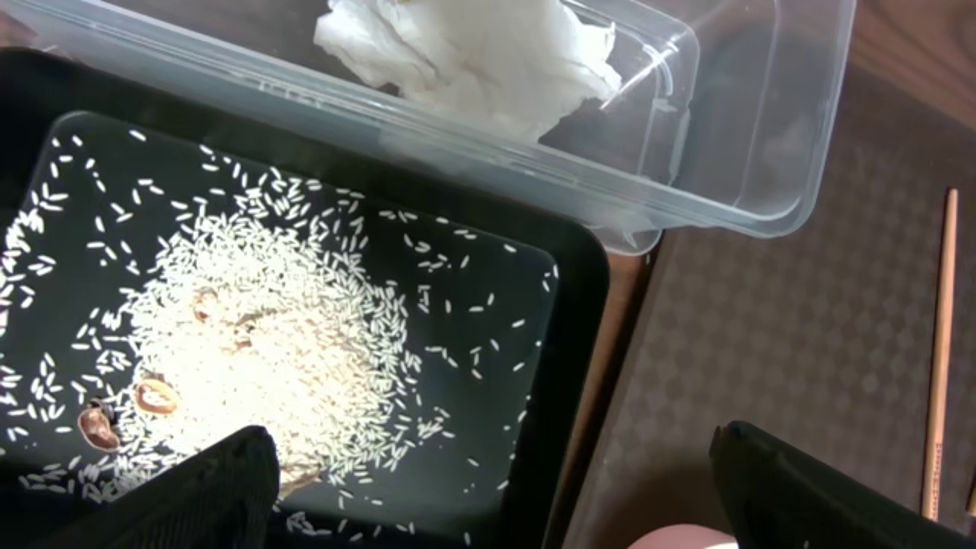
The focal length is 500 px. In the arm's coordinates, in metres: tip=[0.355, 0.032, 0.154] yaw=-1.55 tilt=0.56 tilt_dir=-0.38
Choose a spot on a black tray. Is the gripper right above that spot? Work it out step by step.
Black tray: pixel (519, 398)
Where the gripper would land: (413, 358)
Error right in the picture ≈ 0.056 m
Error up in the picture ≈ -0.022 m
Picture right, in the arm's axes = (cos(yaw), sin(yaw)) = (cos(-1.55), sin(-1.55)) = (0.021, -1.000)
Picture up, in the arm's axes = (-sin(yaw), cos(yaw)) = (1.000, 0.021)
Move = error right * picture right + error up * picture up = 0.056 * (0.021, -1.000) + (-0.022) * (1.000, 0.021) = (-0.021, -0.056) m
Target = tip + move = (0.355, 0.032) + (-0.021, -0.056) = (0.334, -0.024) m
Distance to move = sqrt((-0.021)^2 + (-0.056)^2) = 0.060 m
Lined up (within 0.02 m)? 0.060 >= 0.02, so no
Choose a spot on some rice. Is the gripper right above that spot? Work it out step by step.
Rice: pixel (261, 351)
Where the gripper would land: (413, 358)
Error right in the picture ≈ -0.072 m
Error up in the picture ≈ 0.003 m
Picture right, in the arm's axes = (cos(yaw), sin(yaw)) = (cos(-1.55), sin(-1.55)) = (0.021, -1.000)
Picture up, in the arm's axes = (-sin(yaw), cos(yaw)) = (1.000, 0.021)
Move = error right * picture right + error up * picture up = -0.072 * (0.021, -1.000) + 0.003 * (1.000, 0.021) = (0.001, 0.072) m
Target = tip + move = (0.355, 0.032) + (0.001, 0.072) = (0.356, 0.104) m
Distance to move = sqrt(0.001^2 + 0.072^2) = 0.072 m
Lined up (within 0.02 m)? 0.072 >= 0.02, so no
